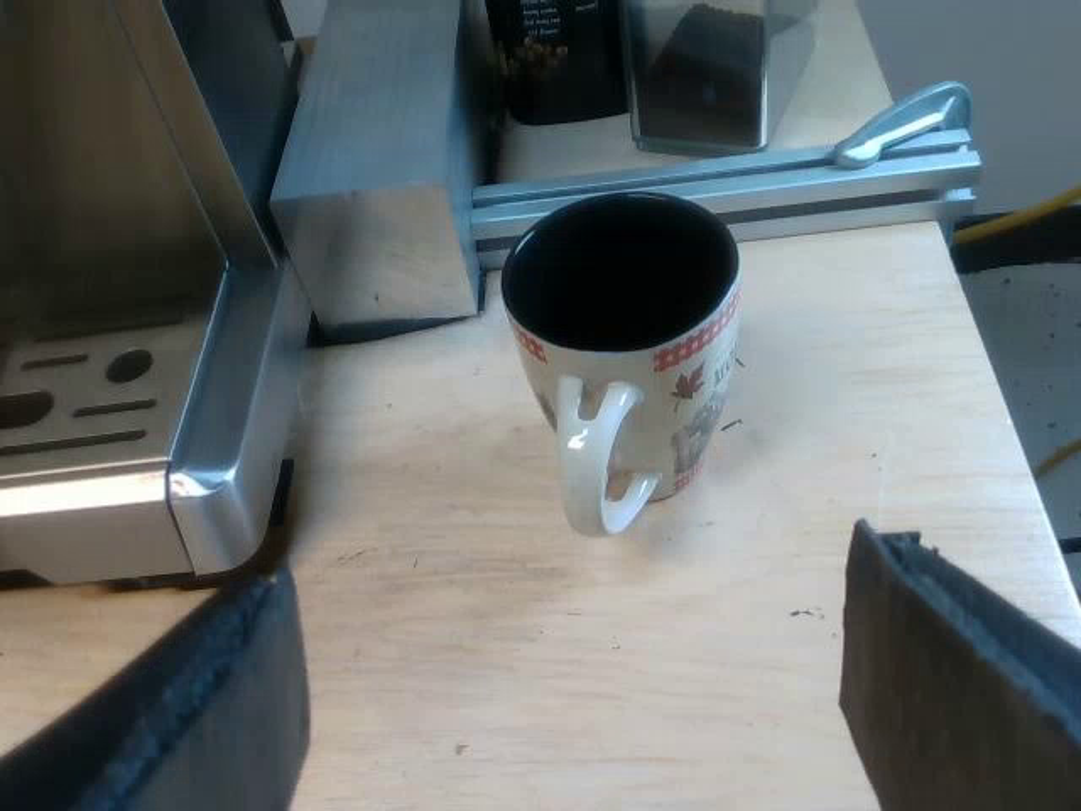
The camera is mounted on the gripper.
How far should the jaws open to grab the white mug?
3.0 inches.
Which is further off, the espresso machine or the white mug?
The espresso machine.
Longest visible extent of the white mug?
4.6 inches.
